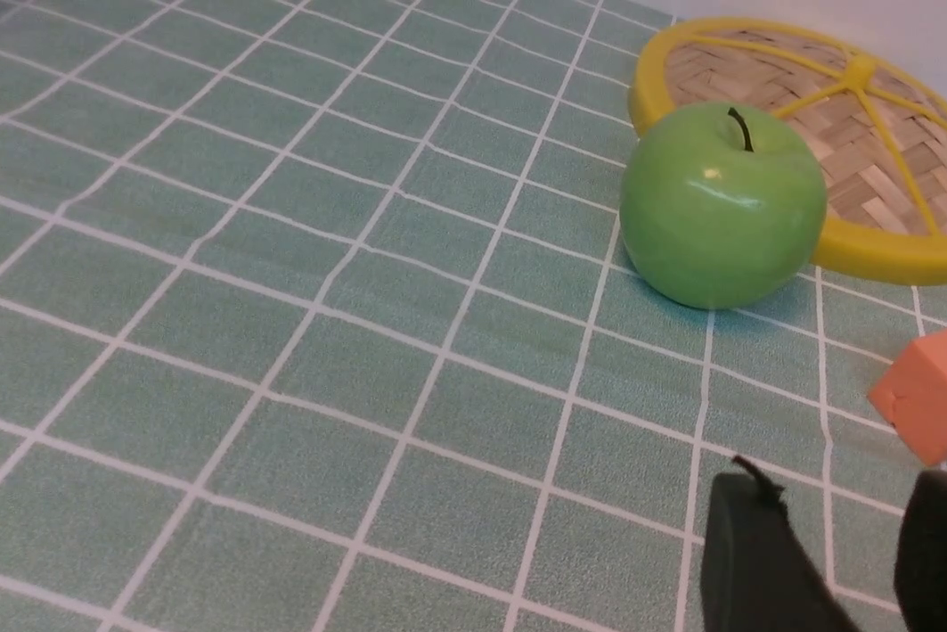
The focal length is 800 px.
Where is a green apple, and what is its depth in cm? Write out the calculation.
Position in the image: (723, 199)
Endpoints: (621, 198), (825, 215)
Size in pixels = sqrt((825 - 621)^2 + (215 - 198)^2) = 205 px
Physical size ≈ 7.8 cm
Depth = focal length * physical size / size in pixels = 800 * 7.8 / 205 = 30.4 cm
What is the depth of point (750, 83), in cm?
42.7
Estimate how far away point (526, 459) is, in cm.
26.4
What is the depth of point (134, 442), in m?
0.23
